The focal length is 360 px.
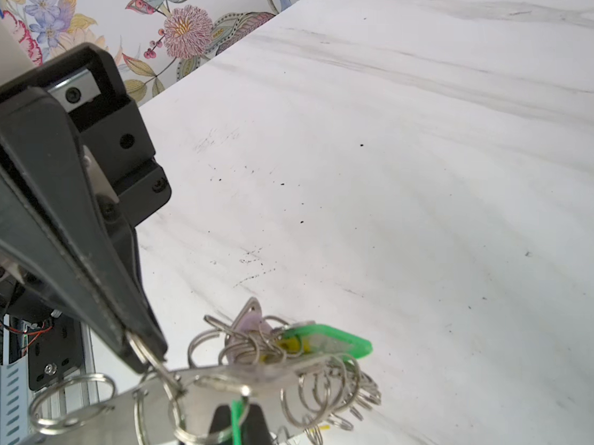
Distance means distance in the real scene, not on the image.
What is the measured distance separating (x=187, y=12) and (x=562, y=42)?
508 millimetres

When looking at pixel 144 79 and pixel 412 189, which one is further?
pixel 144 79

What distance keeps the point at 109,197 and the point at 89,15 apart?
0.532 meters

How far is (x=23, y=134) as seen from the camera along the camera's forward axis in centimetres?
9.5

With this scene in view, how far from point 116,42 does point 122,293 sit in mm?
607

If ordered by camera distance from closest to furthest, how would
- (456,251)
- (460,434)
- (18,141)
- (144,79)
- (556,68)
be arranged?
(18,141)
(460,434)
(456,251)
(556,68)
(144,79)

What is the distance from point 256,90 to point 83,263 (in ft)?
1.571

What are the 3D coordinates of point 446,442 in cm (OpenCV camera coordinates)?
(10.7, 15.3, 28.9)

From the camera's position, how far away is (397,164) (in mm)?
414

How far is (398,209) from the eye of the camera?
0.388 metres

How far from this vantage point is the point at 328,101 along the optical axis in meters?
0.482

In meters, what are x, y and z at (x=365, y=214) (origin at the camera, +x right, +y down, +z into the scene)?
(0.066, -0.008, 0.392)

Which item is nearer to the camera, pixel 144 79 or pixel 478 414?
pixel 478 414

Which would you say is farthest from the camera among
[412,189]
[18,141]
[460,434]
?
[412,189]

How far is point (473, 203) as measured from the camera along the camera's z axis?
14.79 inches

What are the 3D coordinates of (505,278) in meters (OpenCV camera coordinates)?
(0.170, 0.044, 0.338)

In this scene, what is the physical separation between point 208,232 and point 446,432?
0.950 feet

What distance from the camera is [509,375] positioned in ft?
0.996

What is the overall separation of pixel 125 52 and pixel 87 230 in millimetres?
598

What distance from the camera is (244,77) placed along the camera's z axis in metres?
0.547

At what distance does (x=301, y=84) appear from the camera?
0.509 m

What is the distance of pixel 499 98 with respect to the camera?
0.428 metres

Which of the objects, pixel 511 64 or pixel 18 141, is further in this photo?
pixel 511 64
